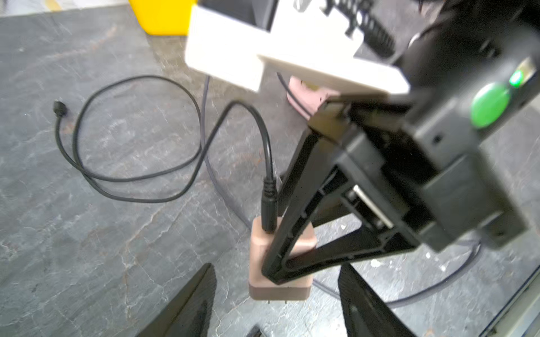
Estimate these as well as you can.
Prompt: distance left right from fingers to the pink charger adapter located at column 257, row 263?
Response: 1.1 cm left

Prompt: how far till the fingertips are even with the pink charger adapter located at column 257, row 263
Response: 1.5 cm

